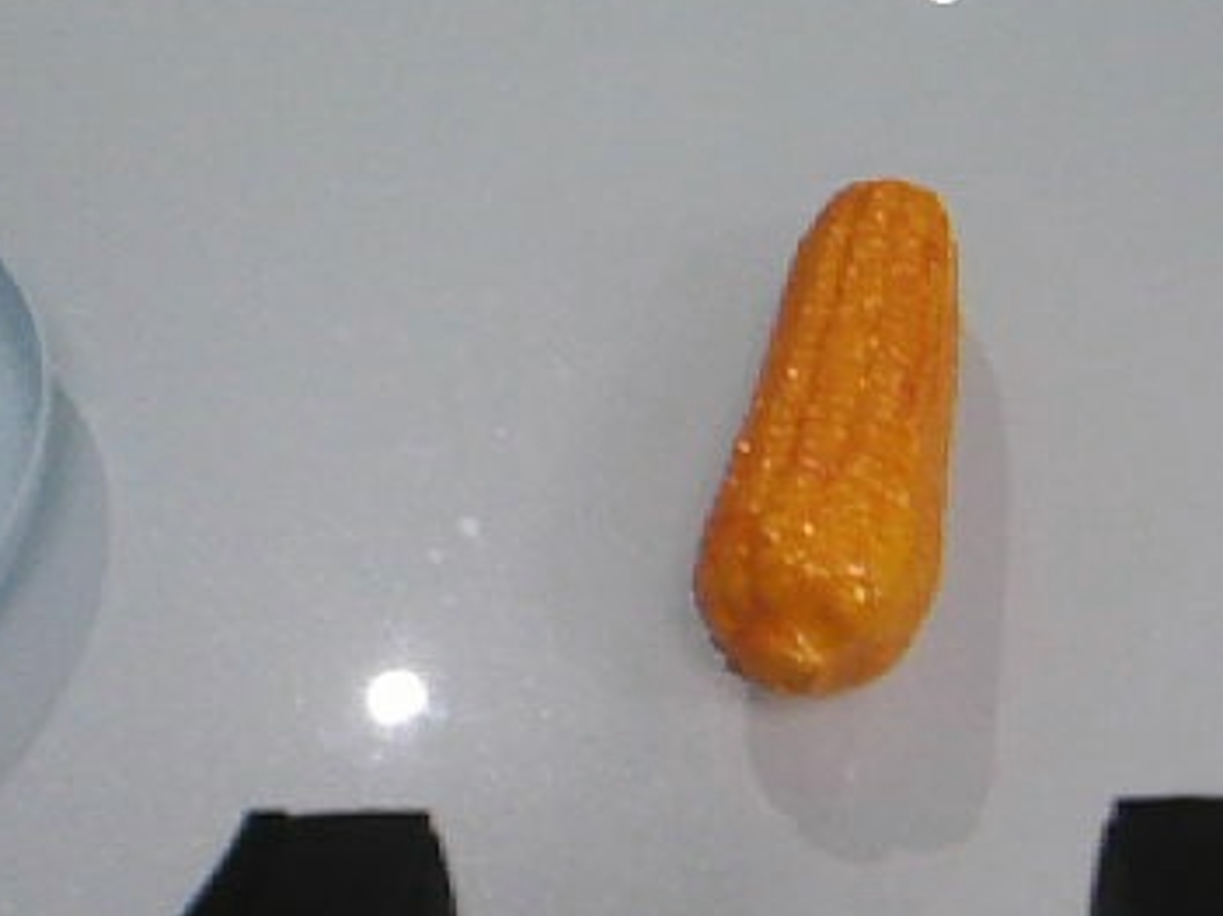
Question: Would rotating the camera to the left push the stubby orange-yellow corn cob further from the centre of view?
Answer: yes

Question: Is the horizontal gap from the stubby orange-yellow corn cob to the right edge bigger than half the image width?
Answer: no

